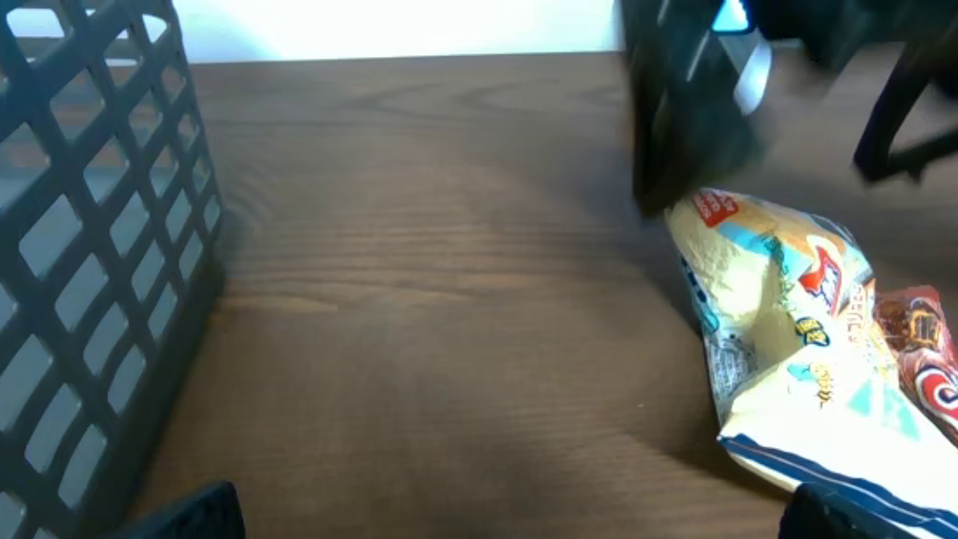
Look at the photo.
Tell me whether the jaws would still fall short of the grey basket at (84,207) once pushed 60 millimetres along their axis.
yes
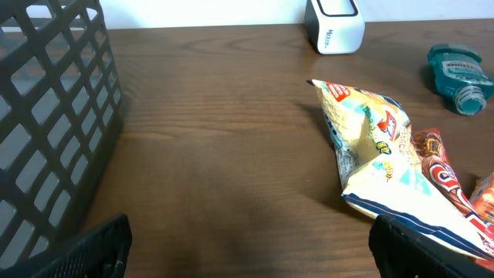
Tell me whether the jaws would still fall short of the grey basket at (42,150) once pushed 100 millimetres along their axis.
no
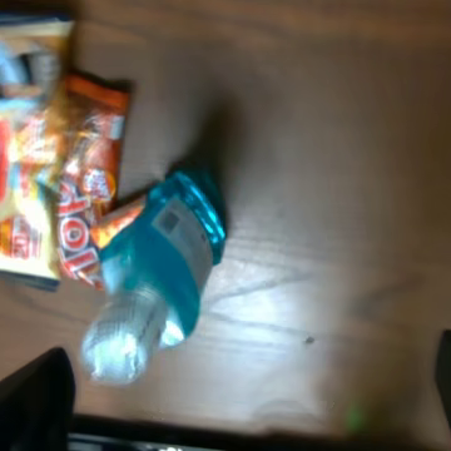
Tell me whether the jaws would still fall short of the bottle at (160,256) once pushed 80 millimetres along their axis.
yes
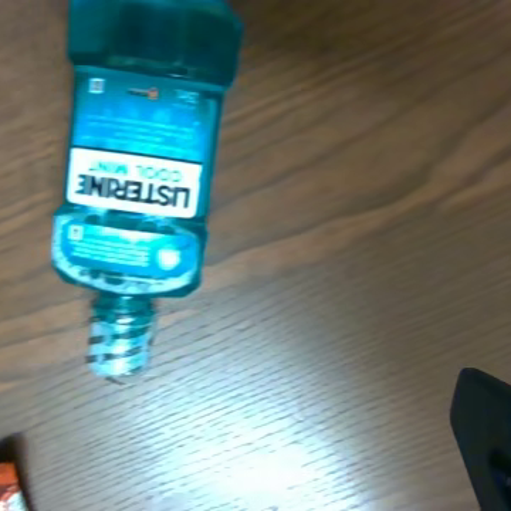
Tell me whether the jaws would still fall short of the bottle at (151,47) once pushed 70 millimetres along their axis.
yes
